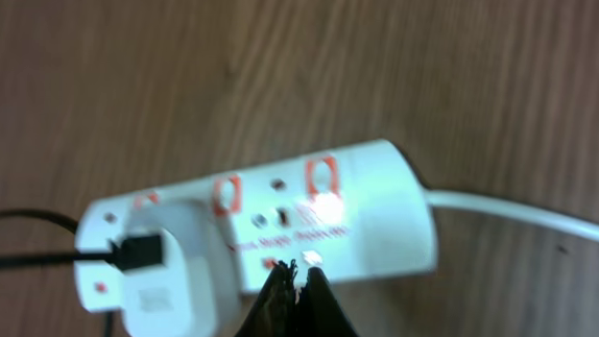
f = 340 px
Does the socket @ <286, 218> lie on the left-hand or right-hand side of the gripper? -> Left
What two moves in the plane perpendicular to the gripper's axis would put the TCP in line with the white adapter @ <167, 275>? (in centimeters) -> 6.3 cm to the left, 4.2 cm down
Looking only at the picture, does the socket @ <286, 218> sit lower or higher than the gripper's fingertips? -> Higher
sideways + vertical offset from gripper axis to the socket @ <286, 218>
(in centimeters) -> 1.0 cm to the left, 3.2 cm down
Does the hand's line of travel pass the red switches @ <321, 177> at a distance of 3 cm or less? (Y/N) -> Y
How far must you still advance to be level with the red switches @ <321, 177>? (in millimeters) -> Roughly 87 mm
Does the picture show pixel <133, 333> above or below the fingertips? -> Below
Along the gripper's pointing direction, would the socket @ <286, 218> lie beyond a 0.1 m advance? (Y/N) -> N
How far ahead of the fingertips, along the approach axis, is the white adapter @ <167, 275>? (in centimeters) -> Roughly 4.6 cm
